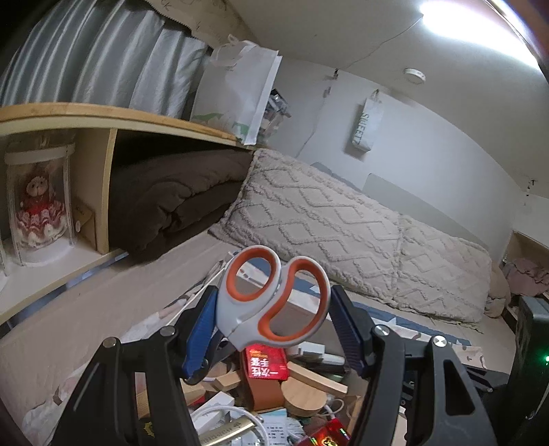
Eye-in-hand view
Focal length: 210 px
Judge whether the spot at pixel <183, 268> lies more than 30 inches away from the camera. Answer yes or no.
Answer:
No.
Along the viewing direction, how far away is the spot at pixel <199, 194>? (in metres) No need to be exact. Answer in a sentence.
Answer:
Measured from the camera, the spot at pixel <199, 194> is 0.47 metres away.
